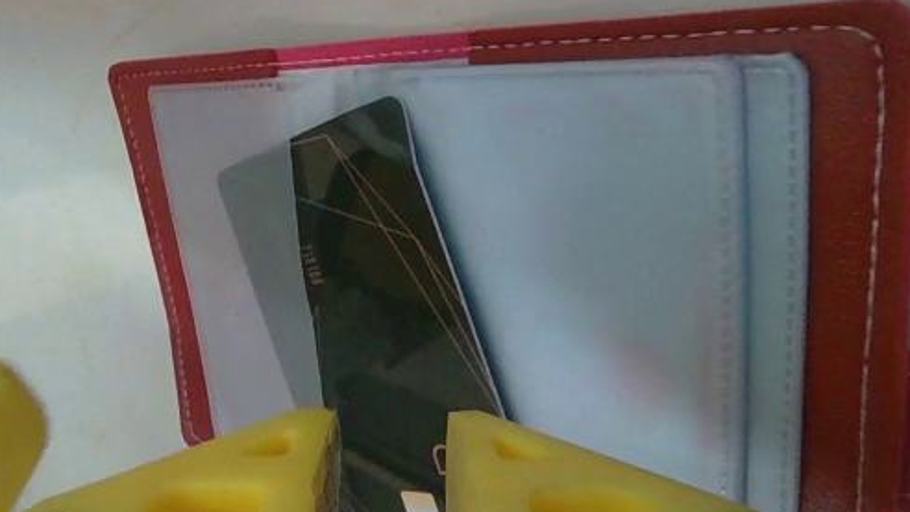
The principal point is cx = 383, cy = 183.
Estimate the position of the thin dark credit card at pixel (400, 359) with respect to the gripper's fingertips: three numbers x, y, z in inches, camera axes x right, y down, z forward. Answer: (0.1, -0.1, 1.4)
